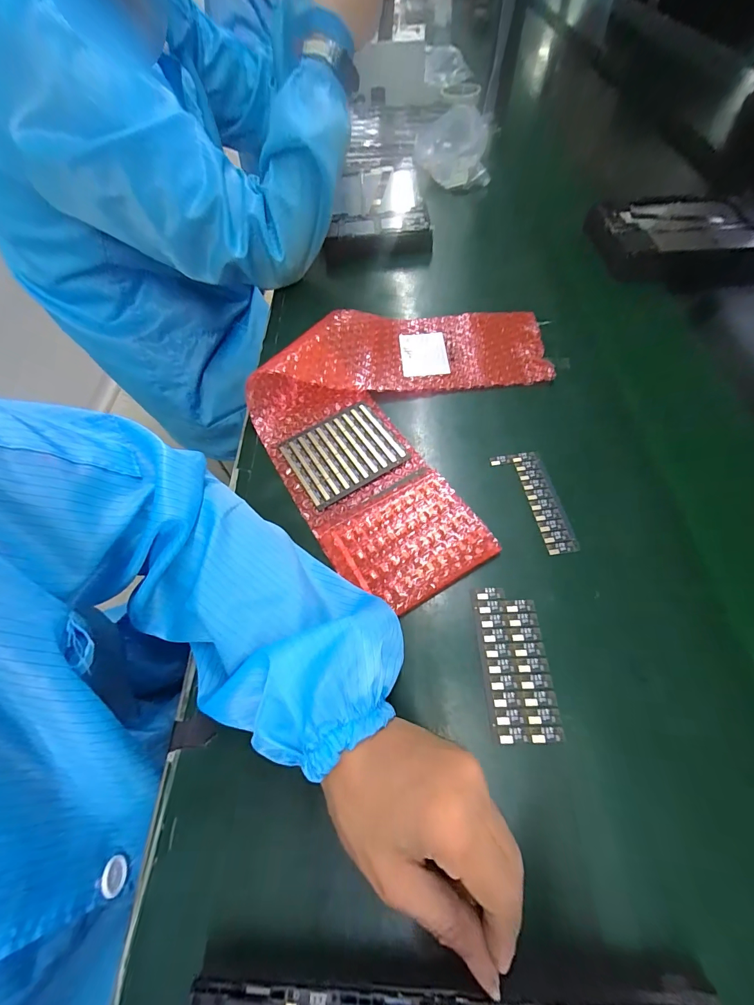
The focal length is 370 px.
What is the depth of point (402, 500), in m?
0.342
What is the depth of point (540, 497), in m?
0.315
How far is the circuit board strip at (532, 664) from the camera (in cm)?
25.5
